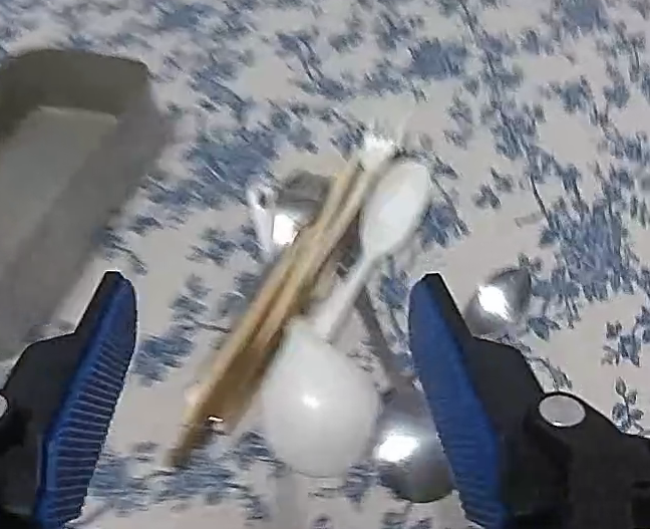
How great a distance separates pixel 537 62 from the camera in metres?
0.475

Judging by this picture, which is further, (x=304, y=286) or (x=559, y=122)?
(x=559, y=122)

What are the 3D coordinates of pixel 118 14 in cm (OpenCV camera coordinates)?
(-19.3, -22.9, 52.0)

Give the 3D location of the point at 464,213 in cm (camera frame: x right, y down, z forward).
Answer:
(8.4, -2.9, 36.5)

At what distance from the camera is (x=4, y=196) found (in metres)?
0.363

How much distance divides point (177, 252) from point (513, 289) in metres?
0.186

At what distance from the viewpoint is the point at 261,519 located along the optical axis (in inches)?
9.84

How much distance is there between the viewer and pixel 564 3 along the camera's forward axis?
54.6cm

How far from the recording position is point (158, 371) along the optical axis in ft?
0.964

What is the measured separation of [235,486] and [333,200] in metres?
0.180

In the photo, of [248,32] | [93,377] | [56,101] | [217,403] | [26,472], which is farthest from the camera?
[248,32]

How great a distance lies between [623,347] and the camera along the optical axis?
0.303m

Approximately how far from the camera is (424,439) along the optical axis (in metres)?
0.275

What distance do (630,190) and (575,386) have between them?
0.159 m

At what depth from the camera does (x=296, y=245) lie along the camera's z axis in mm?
344

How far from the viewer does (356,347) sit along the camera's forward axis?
308 mm

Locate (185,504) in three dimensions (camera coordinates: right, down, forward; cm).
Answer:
(-5.8, 10.7, 25.3)

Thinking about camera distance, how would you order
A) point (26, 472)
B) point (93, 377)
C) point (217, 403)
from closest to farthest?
point (26, 472), point (93, 377), point (217, 403)

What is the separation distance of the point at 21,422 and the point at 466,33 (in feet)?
1.655

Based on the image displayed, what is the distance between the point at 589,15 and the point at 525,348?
395 mm

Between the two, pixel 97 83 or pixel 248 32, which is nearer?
pixel 97 83

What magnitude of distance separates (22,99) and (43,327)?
197 millimetres
